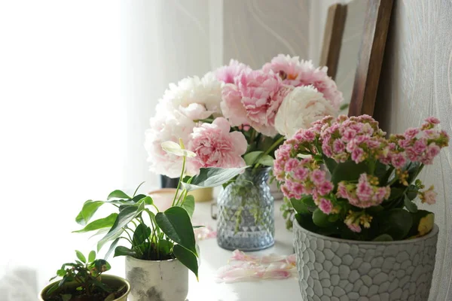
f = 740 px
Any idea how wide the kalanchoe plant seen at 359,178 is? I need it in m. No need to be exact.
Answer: About 0.21 meters across.
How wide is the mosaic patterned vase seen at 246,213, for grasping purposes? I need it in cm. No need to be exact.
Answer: Somewhere near 11 centimeters.
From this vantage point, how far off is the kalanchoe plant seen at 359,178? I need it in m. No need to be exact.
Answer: The camera is 0.94 meters from the kalanchoe plant seen at 359,178.
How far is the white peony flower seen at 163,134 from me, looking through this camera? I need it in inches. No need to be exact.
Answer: 50 inches or so.
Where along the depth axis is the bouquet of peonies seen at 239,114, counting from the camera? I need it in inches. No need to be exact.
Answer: About 51 inches from the camera.
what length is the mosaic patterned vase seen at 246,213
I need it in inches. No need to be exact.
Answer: Roughly 6 inches at its longest.
